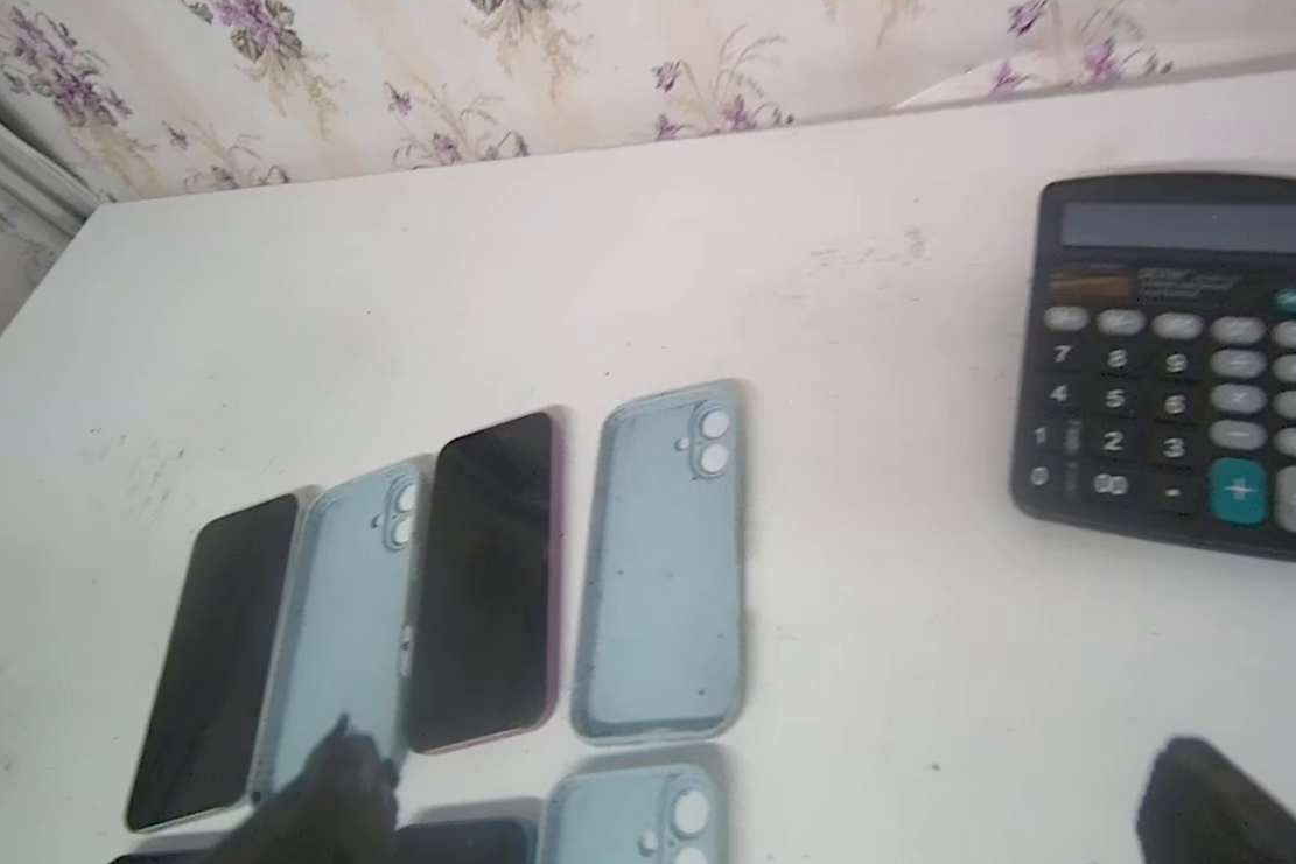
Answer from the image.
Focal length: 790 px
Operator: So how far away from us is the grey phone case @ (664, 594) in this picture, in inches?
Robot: 14.0in
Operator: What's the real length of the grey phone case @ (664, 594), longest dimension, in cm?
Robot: 15.2cm
